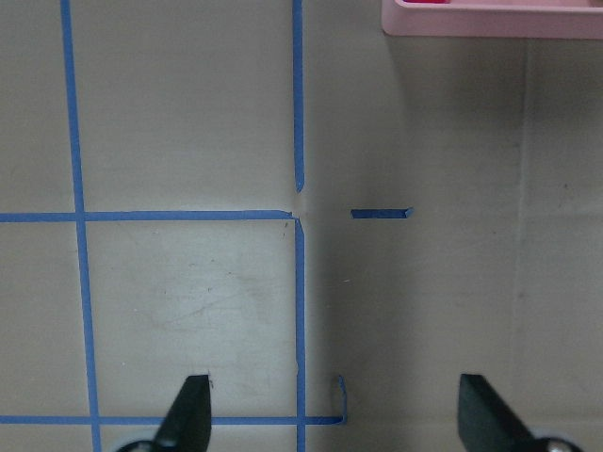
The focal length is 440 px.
Find the depth of the surface at (293, 85). In mm, please. Digits only.
459
Is the surface at (443, 128) nearer than 200 mm to the camera or not? Write 1 for yes and 0 for no.
0
Tell me how far it is between the surface at (293, 85) and the surface at (264, 253). In mm, please. Digits only.
183
